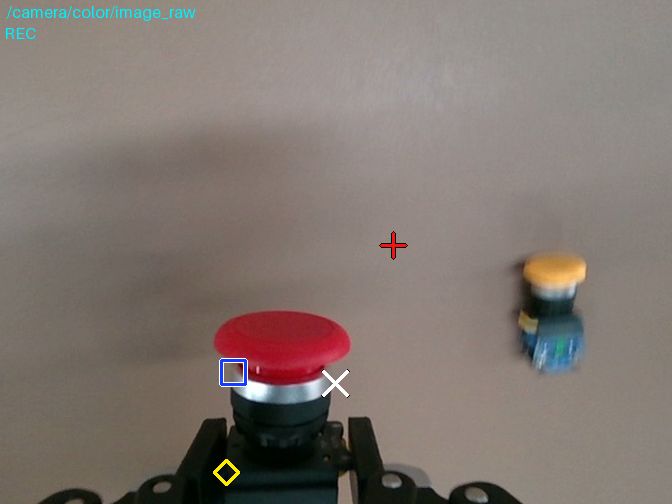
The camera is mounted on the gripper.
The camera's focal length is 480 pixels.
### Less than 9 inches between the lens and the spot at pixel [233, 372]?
yes

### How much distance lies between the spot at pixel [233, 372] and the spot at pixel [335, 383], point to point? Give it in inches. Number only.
9

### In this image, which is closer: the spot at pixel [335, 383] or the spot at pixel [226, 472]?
spot at pixel [226, 472]

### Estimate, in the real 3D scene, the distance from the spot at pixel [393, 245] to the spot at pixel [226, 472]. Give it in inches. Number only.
9

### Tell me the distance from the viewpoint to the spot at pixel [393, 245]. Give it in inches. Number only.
13

